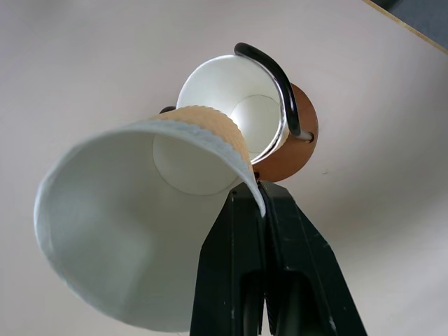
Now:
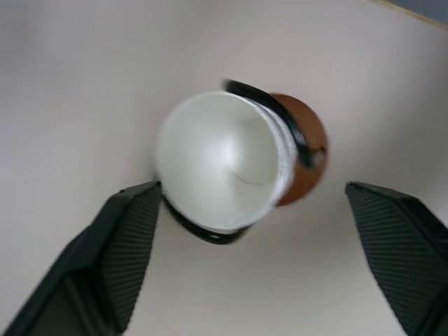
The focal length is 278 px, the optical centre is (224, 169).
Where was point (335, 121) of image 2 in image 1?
[329, 115]
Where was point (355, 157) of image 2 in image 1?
[341, 151]
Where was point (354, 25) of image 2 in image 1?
[361, 32]
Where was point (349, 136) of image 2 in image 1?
[339, 131]
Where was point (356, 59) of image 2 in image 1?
[357, 63]
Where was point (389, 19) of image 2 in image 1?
[392, 32]
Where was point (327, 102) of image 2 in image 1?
[324, 97]
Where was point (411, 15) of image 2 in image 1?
[412, 31]
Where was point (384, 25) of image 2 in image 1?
[387, 36]
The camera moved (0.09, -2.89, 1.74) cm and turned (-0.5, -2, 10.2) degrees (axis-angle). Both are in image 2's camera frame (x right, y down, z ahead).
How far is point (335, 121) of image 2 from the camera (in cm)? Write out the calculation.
In image 1: (329, 115)
Lens distortion: small
Corrected for the turn = (329, 115) rotated by (0.5, 2, -10.2) degrees = (329, 93)
Shift in y = 93 - 121 = -28 px
Pixels from centre = 93 - 169 = -76 px
Depth = (focal length * move down - pixels from centre * move ahead) / shift = (278 * (-2.89) - (-76) * 1.74) / (-28) = (-803.42 - (-132.24)) / (-28) = -671.18 / (-28) = 24.0 cm
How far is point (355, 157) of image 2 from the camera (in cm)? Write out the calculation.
In image 1: (341, 151)
Lens distortion: small
Corrected for the turn = (341, 151) rotated by (0.5, 2, -10.2) degrees = (347, 127)
Shift in y = 127 - 157 = -30 px
Pixels from centre = 127 - 169 = -42 px
Depth = (focal length * move down - pixels from centre * move ahead) / shift = (278 * (-2.89) - (-42) * 1.74) / (-30) = (-803.42 - (-73.08)) / (-30) = -730.34 / (-30) = 24.3 cm
